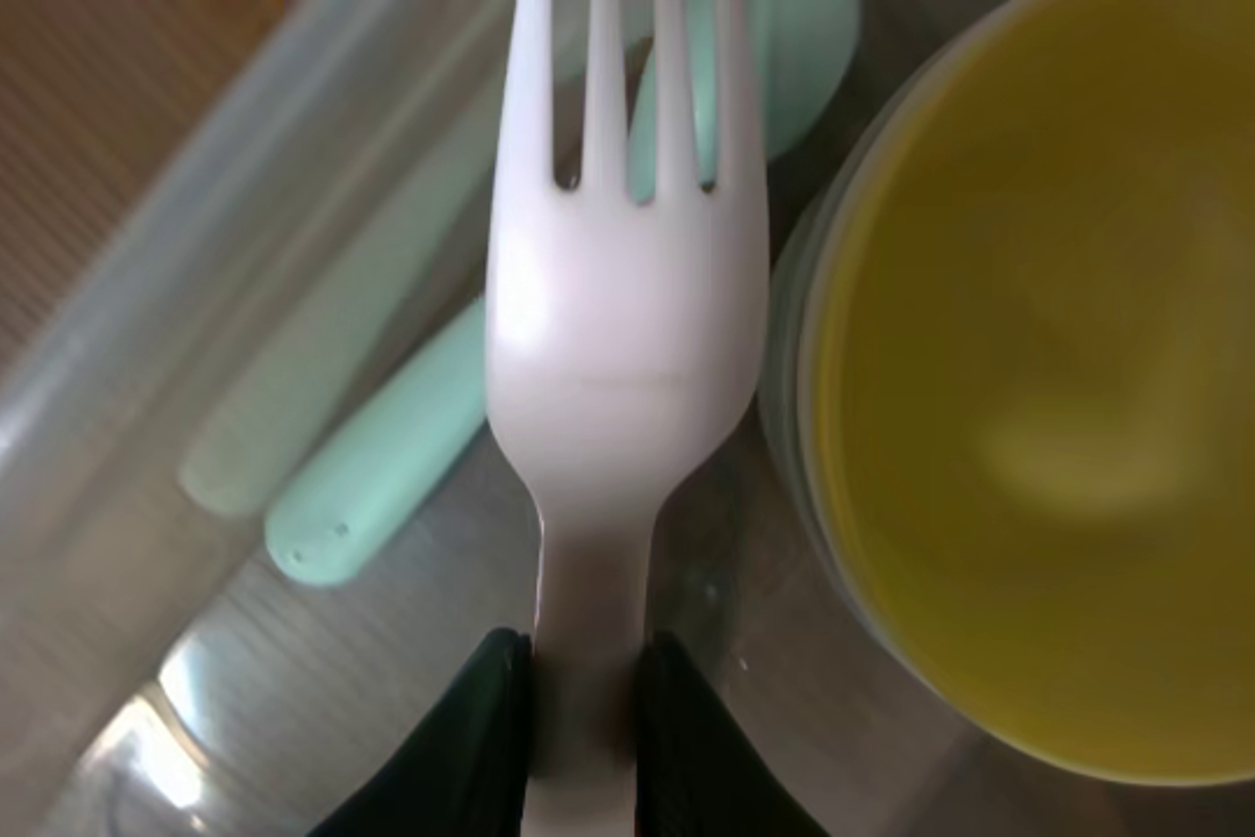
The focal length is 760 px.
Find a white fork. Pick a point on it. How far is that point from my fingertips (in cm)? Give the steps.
Where the fingertips would meet: pixel (572, 692), depth ≈ 9.5 cm
White fork: pixel (624, 280), depth ≈ 8.8 cm
Ahead = object depth - fingertip depth = 8.8 - 9.5 = -0.7 cm
Right of the fingertips ≈ 0.6 cm
Down from the fingertips ≈ -5.1 cm
Total distance = √(ahead² + right² + down²) = √((-0.7)² + 0.6² + (-5.1)²) = 5.2 cm
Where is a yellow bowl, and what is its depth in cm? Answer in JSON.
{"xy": [1063, 433], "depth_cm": 14.2}
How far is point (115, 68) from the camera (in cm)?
13.9
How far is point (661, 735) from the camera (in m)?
0.070
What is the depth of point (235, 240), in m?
0.146
